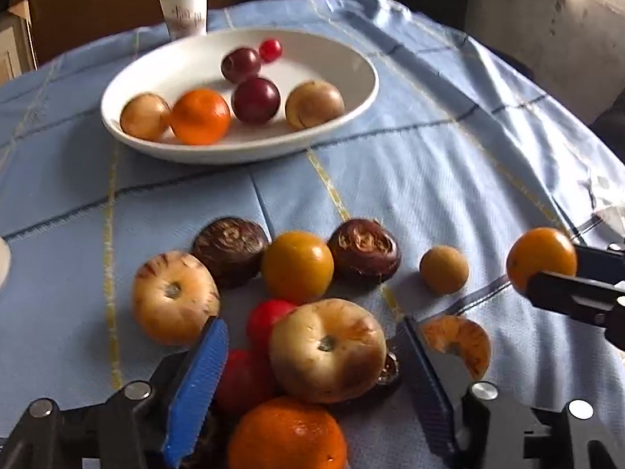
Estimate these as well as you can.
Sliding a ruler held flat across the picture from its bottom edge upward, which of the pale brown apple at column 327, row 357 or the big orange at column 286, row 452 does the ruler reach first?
the big orange
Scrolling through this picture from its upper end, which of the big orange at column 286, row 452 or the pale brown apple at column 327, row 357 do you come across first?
the pale brown apple
